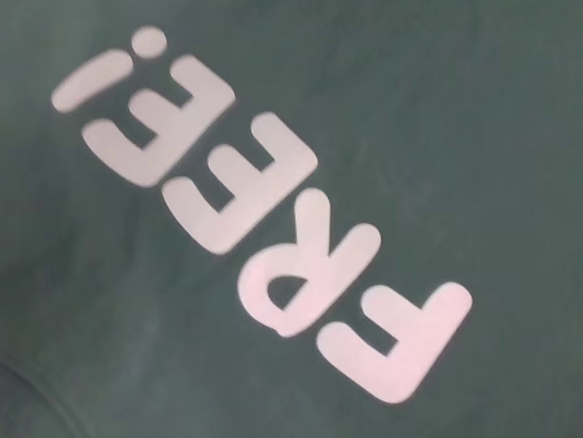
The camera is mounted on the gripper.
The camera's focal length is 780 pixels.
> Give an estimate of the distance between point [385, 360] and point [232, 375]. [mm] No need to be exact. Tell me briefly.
Straight line: 50 mm.
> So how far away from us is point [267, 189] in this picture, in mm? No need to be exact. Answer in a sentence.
Its depth is about 282 mm.
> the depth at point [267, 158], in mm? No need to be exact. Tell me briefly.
Looks like 287 mm.
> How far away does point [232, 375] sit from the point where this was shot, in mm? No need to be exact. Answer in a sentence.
The camera is 257 mm from point [232, 375].
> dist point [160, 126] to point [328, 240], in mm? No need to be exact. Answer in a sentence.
They're about 79 mm apart.
